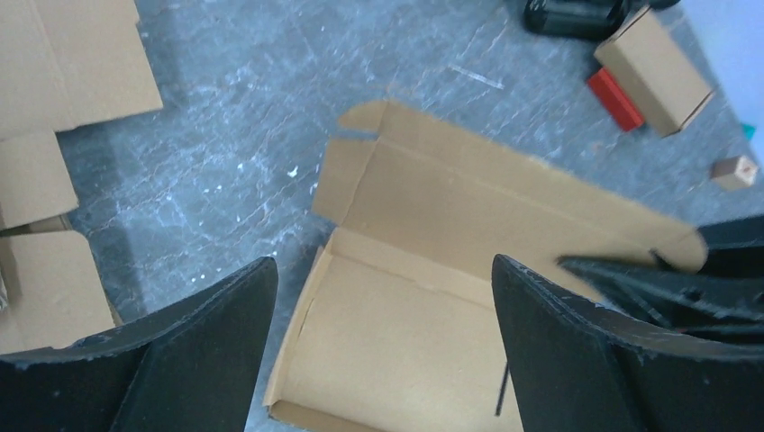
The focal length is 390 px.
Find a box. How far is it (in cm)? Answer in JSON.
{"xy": [656, 76], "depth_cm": 43.5}
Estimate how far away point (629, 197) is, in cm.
46.2
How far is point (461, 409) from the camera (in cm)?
36.1
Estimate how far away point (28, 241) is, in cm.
25.5
